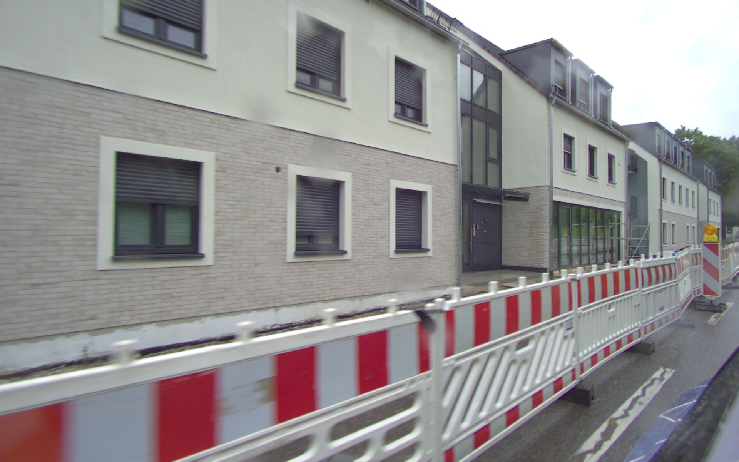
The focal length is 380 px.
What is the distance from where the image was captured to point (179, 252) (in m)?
5.58

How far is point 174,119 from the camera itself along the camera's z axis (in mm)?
5432

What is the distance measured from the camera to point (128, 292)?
5.02 m

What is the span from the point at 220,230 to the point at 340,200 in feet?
8.13

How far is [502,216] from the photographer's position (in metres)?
14.6

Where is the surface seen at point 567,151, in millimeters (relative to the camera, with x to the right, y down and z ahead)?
(7987, -2841, 15025)

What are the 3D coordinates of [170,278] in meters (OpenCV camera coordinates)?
(-2.71, 0.70, 5.35)

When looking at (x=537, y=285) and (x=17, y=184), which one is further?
(x=537, y=285)

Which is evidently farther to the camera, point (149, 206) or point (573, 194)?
point (573, 194)

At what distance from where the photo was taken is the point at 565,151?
47.2 feet

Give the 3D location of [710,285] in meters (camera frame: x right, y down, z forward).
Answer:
(6.94, 1.13, 7.67)

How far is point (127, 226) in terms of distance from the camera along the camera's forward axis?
527 centimetres

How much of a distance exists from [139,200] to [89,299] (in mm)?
1366

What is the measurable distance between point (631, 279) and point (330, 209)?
4.88 m

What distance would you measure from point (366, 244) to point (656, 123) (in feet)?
86.1

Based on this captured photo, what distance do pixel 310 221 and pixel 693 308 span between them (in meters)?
7.69

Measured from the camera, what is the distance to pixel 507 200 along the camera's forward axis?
14632 mm

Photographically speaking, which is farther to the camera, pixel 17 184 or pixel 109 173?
pixel 109 173

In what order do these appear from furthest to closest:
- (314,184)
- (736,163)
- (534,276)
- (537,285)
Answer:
(736,163) > (534,276) > (537,285) > (314,184)

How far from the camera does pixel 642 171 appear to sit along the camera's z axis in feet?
81.3

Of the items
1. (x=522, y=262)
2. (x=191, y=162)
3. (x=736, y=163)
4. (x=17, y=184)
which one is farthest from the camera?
(x=736, y=163)

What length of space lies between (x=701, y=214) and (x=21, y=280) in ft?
139

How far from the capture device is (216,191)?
579 cm
